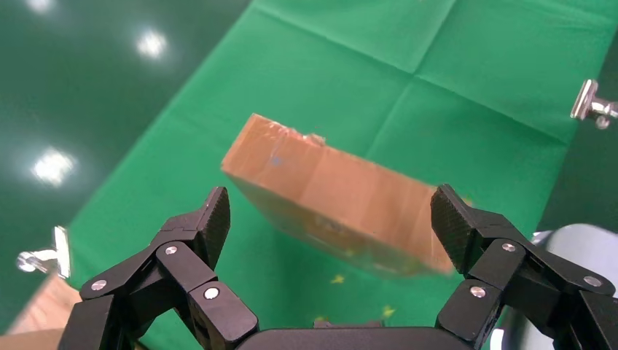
- How far does the camera sit from the box at pixel (336, 200)?
- 22.8 centimeters
- Please determine how far apart the box at pixel (336, 200) and pixel (420, 95) are.
- 35.9 centimeters
- How far are pixel (536, 189) and pixel (313, 151) from each other?
- 41.1 centimeters
- What's the depth to pixel (49, 152)?
- 47.1 centimeters
- In three-dimensional space, how far apart are pixel (49, 152) and pixel (412, 41)?
- 60.4 centimeters
